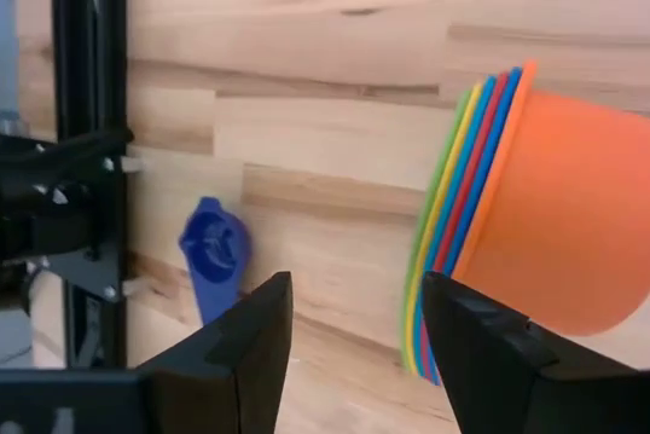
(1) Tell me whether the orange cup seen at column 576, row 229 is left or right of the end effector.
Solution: right
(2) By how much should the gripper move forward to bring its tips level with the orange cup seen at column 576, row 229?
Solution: 16 mm
